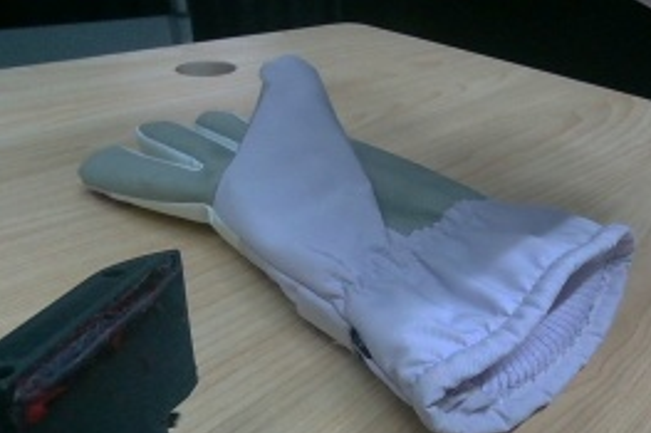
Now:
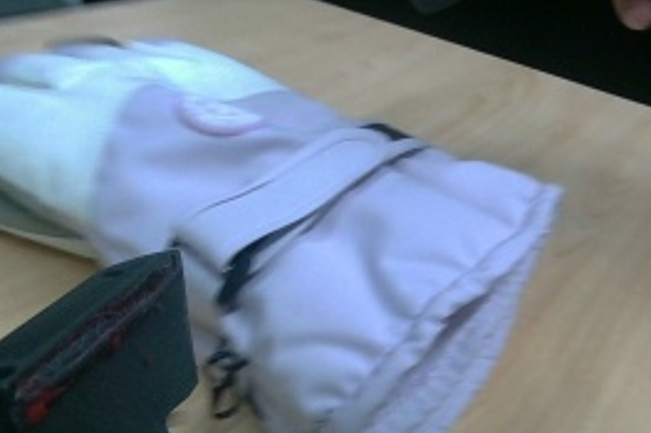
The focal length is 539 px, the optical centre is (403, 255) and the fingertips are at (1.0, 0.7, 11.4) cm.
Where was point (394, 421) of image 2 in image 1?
[499, 383]
